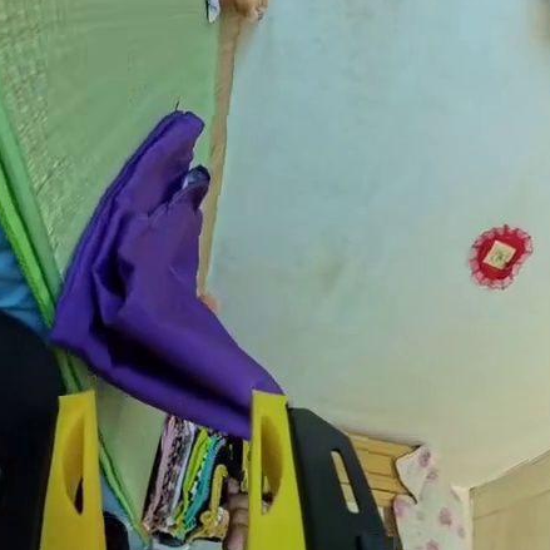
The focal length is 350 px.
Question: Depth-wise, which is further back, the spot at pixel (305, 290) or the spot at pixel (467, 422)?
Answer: spot at pixel (467, 422)

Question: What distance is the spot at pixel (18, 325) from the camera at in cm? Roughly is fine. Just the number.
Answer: 26

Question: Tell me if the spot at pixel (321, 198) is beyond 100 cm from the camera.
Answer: yes

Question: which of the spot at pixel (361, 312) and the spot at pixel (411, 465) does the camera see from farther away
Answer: spot at pixel (411, 465)

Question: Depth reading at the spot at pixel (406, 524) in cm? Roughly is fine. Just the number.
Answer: 249

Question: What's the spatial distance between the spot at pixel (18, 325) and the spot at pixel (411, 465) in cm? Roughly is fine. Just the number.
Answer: 349

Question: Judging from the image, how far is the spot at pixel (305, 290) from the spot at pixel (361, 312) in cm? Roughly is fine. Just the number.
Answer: 38

